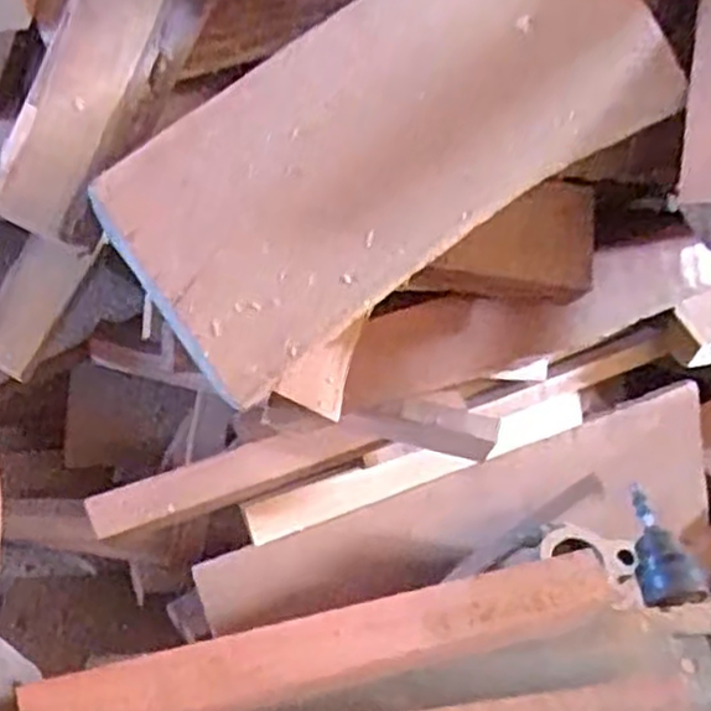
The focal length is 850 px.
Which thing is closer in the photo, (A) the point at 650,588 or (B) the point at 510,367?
(A) the point at 650,588

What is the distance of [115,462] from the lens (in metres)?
1.303

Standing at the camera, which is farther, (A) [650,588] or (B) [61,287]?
(B) [61,287]

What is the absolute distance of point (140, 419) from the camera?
4.215 ft

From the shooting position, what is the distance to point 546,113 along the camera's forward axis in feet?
2.748

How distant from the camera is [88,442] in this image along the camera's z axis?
1309mm

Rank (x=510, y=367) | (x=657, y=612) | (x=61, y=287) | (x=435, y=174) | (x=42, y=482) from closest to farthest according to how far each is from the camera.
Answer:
(x=657, y=612)
(x=435, y=174)
(x=61, y=287)
(x=510, y=367)
(x=42, y=482)

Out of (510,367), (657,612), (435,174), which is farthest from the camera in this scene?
(510,367)

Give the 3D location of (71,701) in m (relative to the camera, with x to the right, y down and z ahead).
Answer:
(-0.189, 0.229, 0.518)

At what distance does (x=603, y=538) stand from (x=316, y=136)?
52.1 cm

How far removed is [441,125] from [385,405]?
29.5 cm

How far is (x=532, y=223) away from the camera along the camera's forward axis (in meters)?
0.869

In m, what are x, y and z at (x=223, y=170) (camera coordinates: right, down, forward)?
(-0.110, -0.143, 0.724)

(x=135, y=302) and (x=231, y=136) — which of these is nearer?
(x=231, y=136)

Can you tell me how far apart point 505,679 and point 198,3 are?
2.054ft

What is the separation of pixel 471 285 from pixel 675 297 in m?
0.324

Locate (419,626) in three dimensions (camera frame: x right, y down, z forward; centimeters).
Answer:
(4.6, 19.5, 59.7)

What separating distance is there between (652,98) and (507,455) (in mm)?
441

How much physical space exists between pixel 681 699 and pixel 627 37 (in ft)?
1.872

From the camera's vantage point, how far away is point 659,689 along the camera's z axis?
1.996ft

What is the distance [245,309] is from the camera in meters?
0.730

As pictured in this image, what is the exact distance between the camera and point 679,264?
44.28 inches

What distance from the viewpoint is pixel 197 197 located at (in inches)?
28.36
